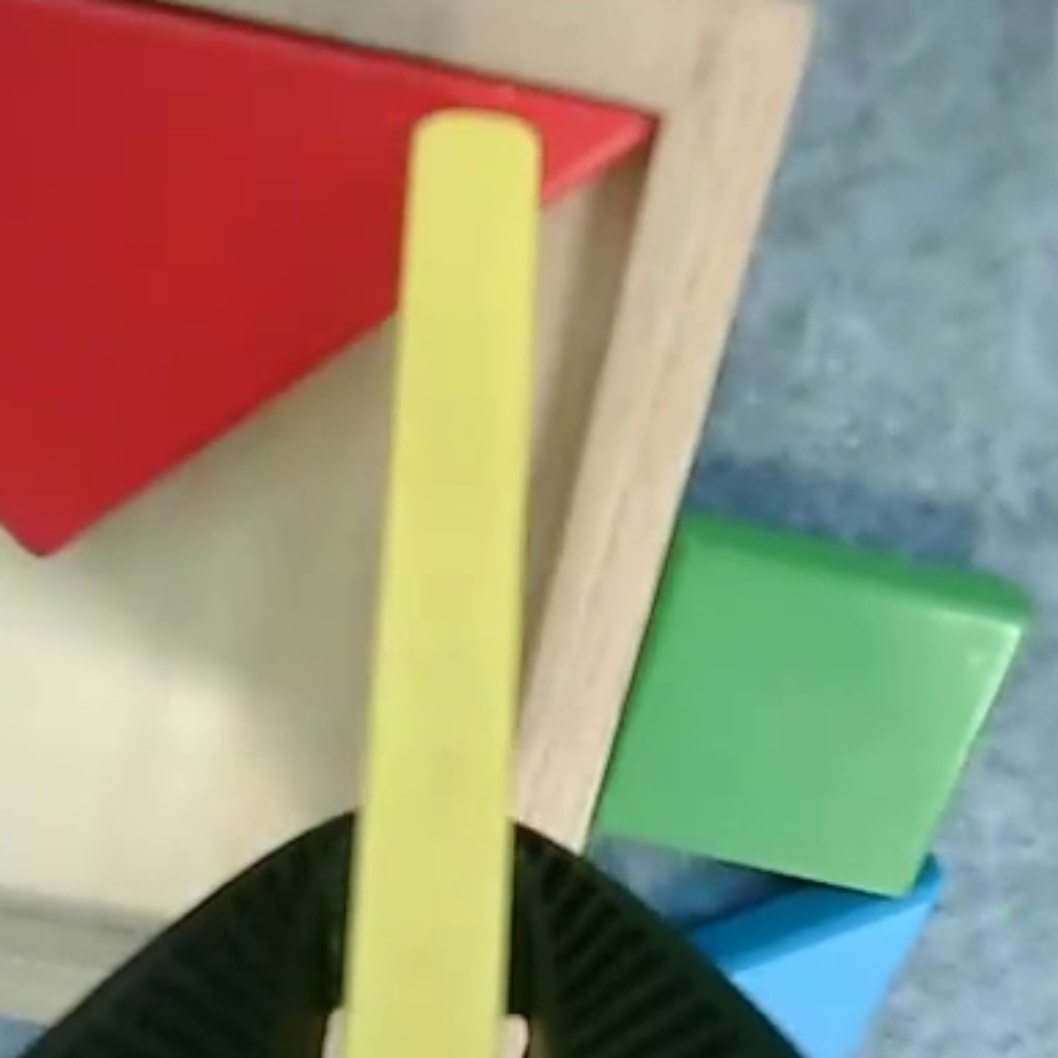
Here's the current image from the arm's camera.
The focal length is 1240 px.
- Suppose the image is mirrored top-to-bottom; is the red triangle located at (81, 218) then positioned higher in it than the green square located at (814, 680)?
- No.
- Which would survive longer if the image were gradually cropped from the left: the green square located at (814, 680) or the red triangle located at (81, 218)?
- The green square.
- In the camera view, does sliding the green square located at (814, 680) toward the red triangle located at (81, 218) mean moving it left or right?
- Left.
